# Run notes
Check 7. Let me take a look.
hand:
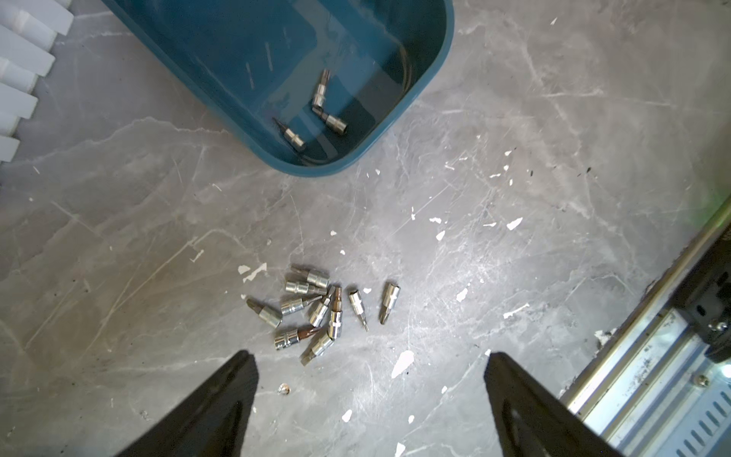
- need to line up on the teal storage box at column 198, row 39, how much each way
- Roughly 5.7 inches left and 4.7 inches up.
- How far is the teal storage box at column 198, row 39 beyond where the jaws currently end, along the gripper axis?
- Around 7.7 inches to go.
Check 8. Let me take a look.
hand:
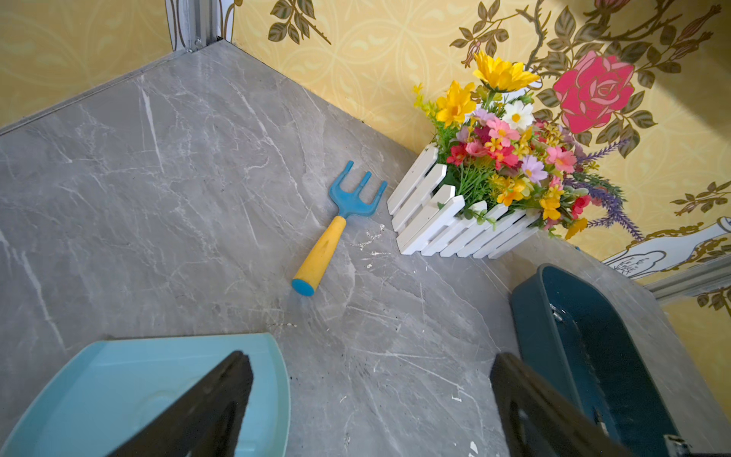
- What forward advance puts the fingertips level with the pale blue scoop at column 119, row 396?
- 1.6 inches or so.
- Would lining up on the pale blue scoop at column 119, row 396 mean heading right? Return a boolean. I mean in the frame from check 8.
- false
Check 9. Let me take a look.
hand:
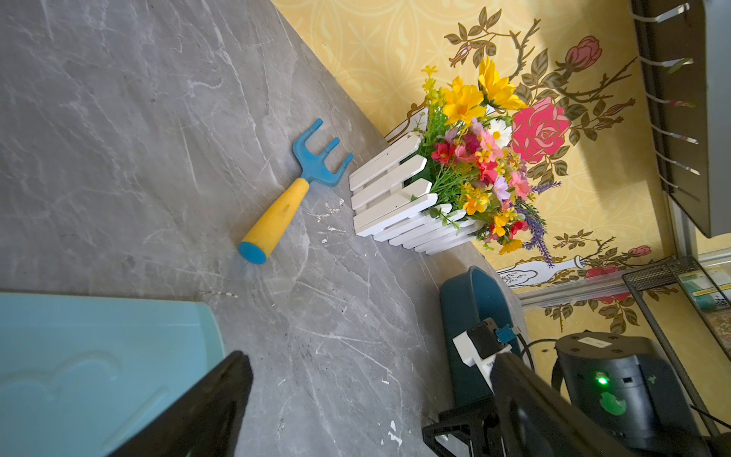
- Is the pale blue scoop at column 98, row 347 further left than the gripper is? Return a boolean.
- true
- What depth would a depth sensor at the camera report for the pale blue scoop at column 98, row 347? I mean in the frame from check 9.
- 5.5 inches, roughly.
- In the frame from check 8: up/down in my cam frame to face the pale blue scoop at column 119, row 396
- Go down to aim at the pale blue scoop at column 119, row 396.
